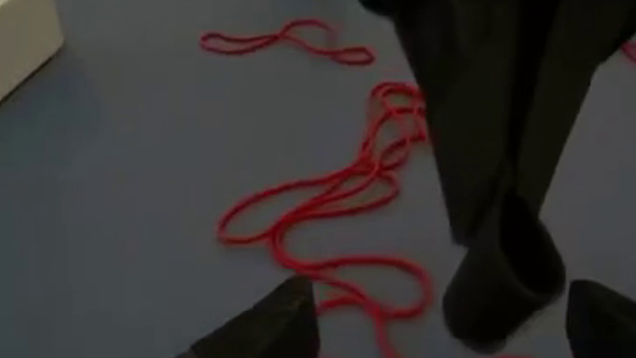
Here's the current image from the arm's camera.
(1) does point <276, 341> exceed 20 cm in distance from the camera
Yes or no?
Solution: no
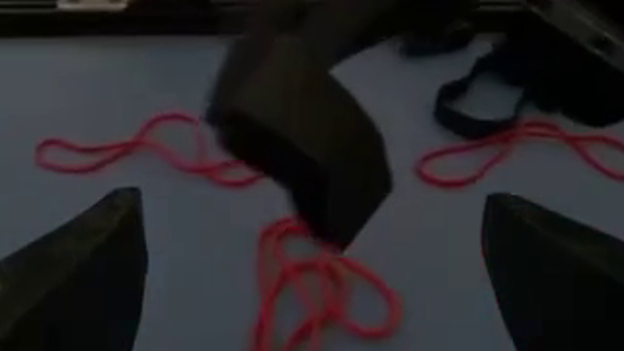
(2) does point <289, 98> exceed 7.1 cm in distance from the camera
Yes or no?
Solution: yes
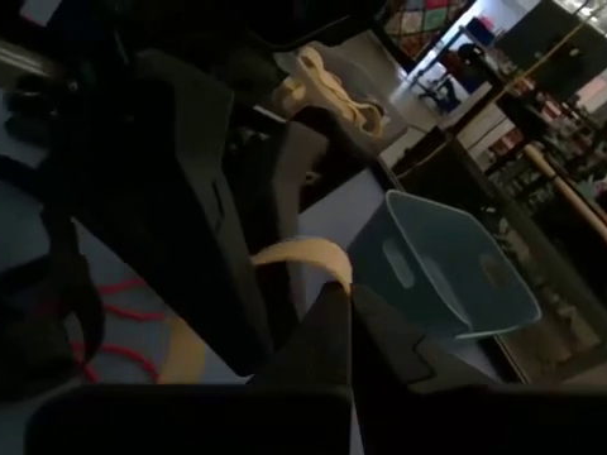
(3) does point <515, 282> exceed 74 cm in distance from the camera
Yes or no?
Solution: no
